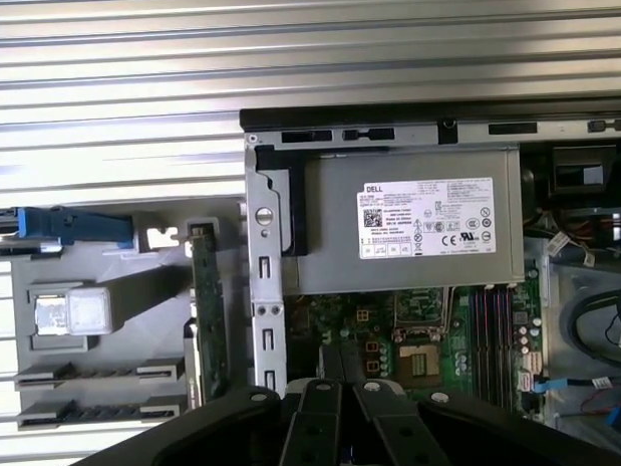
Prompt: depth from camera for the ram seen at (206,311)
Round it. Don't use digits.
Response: Thirty-one centimetres

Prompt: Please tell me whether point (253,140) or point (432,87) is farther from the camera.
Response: Point (432,87)

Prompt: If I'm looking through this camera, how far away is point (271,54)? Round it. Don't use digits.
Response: Thirty-eight centimetres

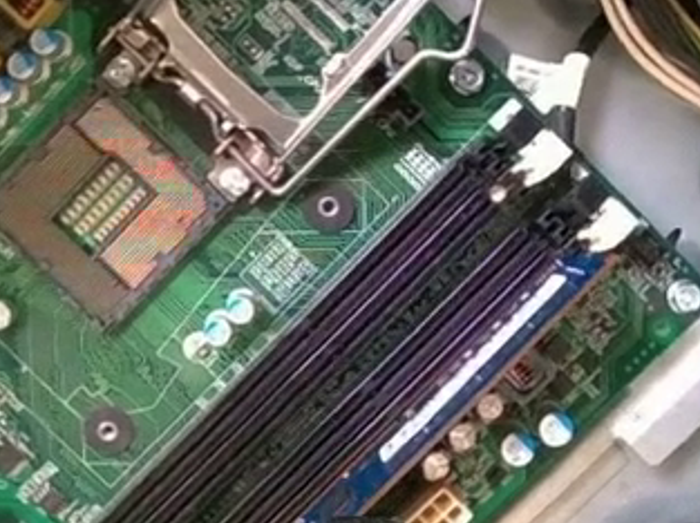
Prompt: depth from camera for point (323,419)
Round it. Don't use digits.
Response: Twenty centimetres

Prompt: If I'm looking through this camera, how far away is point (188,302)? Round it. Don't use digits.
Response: Twenty-one centimetres

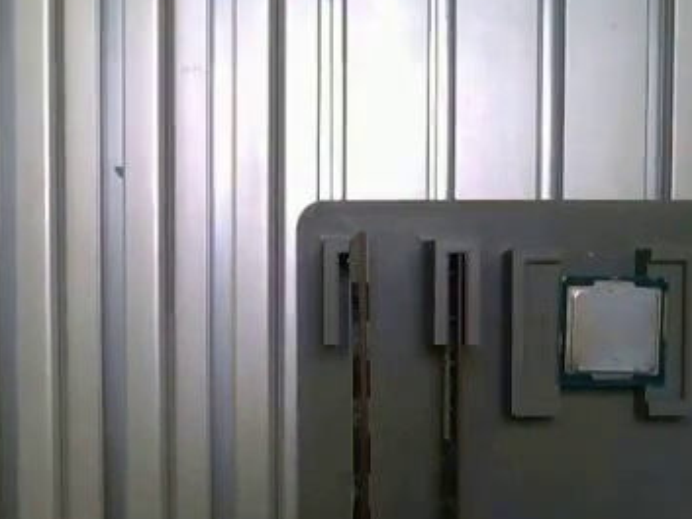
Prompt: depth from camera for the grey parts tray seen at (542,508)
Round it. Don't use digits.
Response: Twenty-seven centimetres

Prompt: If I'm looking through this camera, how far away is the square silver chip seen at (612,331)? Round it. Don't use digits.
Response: Twenty-six centimetres

